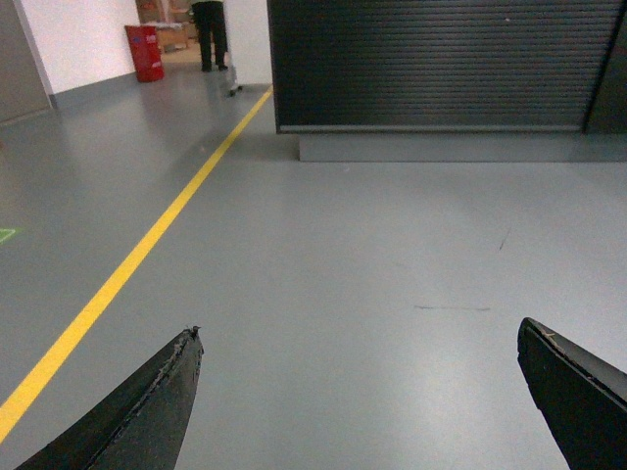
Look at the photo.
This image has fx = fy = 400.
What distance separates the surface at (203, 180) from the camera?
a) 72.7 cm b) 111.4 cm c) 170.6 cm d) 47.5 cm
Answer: c
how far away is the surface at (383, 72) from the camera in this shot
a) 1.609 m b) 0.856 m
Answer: a
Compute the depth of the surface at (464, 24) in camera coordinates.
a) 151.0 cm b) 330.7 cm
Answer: a
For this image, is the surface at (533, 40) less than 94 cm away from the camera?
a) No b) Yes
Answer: a
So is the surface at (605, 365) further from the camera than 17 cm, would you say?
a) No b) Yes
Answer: a
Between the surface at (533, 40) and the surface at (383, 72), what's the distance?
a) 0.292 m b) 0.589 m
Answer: b
